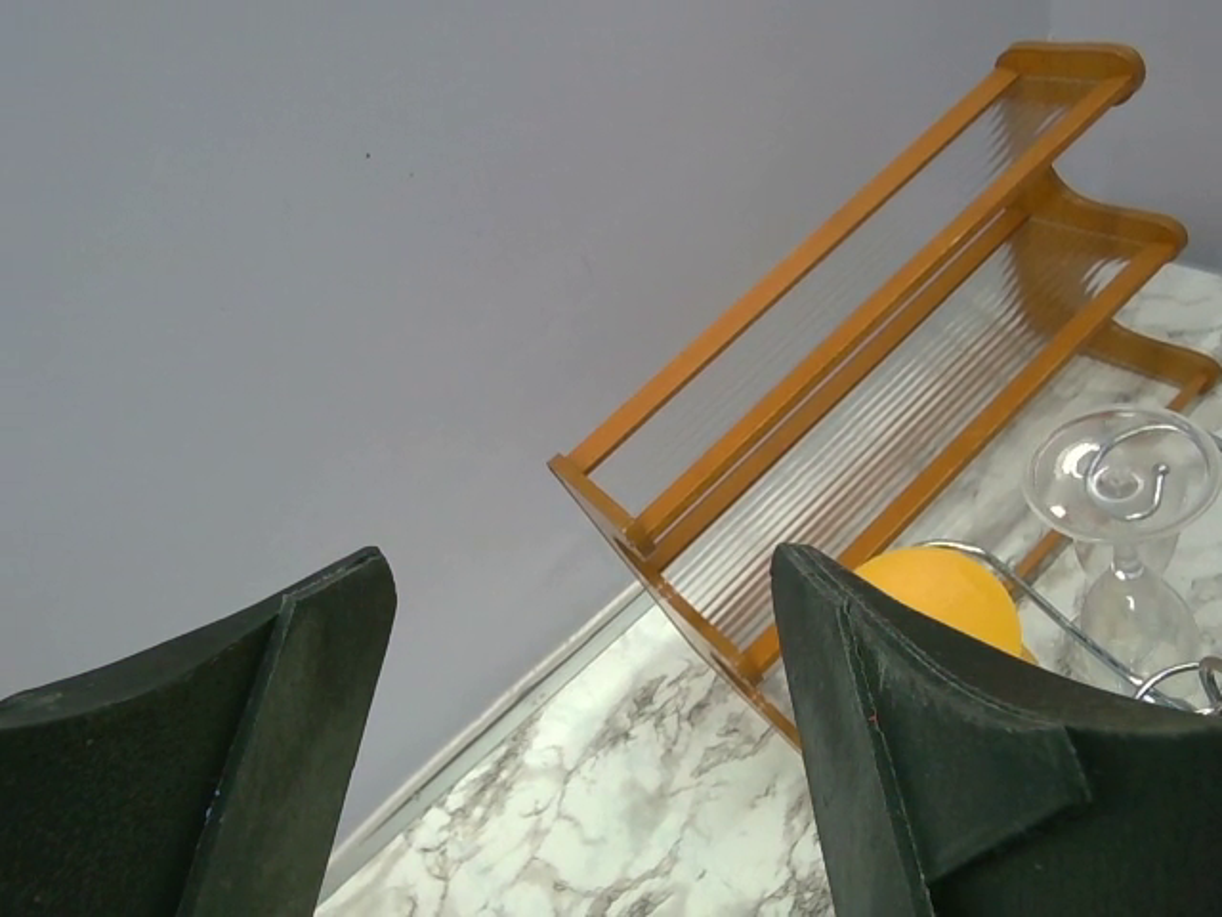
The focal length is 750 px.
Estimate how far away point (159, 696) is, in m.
0.075
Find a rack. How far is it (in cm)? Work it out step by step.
Pixel: (846, 390)
Edges: (659, 603), (1121, 208)
Apparent size = sqrt((1121 - 659)**2 + (603 - 208)**2) = 608 px
True size ~ 49.4 cm
Distance = focal length * true size / apparent size = 750 * 49.4 / 608 = 60.9 cm
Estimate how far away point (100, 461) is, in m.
0.481
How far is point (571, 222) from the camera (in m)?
0.577
